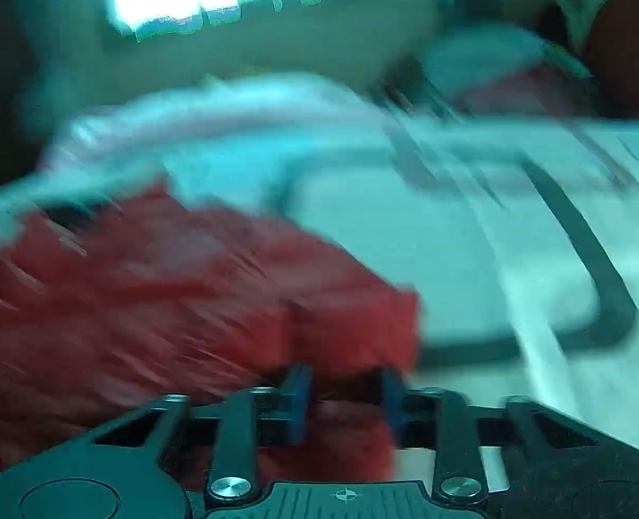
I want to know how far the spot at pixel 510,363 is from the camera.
170 millimeters
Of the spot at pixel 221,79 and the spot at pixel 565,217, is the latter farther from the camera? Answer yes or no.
No
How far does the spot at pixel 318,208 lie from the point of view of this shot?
295 millimeters
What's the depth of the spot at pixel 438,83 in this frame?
1166 millimeters
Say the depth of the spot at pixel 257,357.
144 millimeters
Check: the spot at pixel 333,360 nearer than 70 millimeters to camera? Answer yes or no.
No
